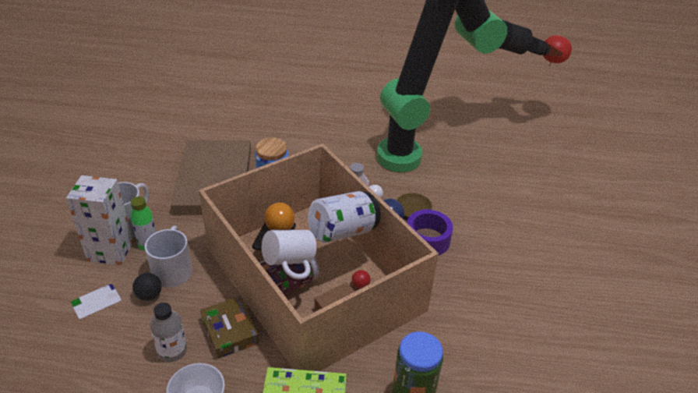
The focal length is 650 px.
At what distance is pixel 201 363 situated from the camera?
3.843 ft

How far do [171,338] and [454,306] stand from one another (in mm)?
562

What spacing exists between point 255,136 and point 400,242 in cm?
62.5

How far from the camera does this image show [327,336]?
115.8 cm

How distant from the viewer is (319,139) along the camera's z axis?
69.02 inches

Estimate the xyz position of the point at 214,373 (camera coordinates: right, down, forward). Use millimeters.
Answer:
(-241, 318, 1171)

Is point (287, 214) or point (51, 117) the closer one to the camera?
point (287, 214)

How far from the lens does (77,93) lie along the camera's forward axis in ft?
6.175

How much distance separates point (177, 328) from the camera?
1.173m

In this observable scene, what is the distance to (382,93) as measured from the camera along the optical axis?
1.597 metres

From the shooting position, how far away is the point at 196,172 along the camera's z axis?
1.584m

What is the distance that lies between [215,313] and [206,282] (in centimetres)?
11.6

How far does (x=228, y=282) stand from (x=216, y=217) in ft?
0.529

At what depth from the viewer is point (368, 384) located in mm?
1197

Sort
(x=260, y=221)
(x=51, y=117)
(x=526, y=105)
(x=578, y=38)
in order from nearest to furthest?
1. (x=260, y=221)
2. (x=51, y=117)
3. (x=526, y=105)
4. (x=578, y=38)

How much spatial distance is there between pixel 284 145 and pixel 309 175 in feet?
0.311

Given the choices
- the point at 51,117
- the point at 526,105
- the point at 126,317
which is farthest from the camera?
the point at 526,105

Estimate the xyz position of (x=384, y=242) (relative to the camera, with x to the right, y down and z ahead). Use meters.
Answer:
(0.074, 0.097, 1.365)

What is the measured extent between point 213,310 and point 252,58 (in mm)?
1029

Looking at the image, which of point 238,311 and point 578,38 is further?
point 578,38

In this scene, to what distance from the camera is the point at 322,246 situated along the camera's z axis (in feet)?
4.760

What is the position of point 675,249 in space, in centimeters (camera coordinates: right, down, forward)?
(74.6, 12.0, 148.8)

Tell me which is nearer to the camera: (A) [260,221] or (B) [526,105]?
(A) [260,221]
